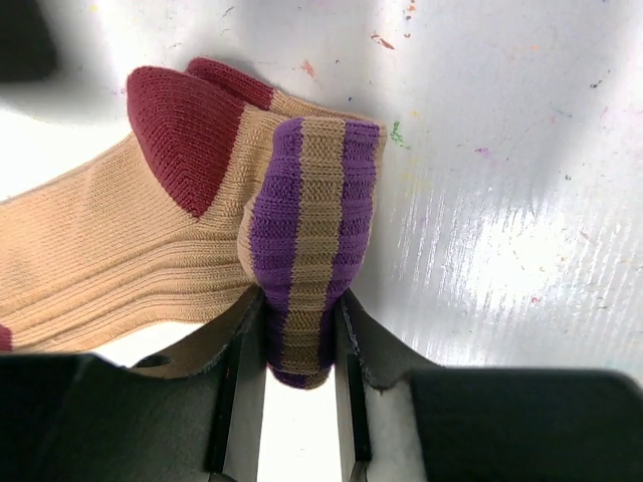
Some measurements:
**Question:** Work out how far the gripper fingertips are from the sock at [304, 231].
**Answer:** 4.3 cm

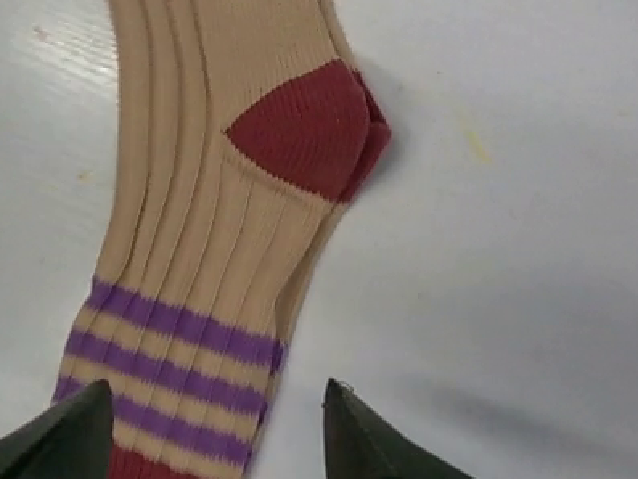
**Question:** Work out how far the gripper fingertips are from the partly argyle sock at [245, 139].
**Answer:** 10.1 cm

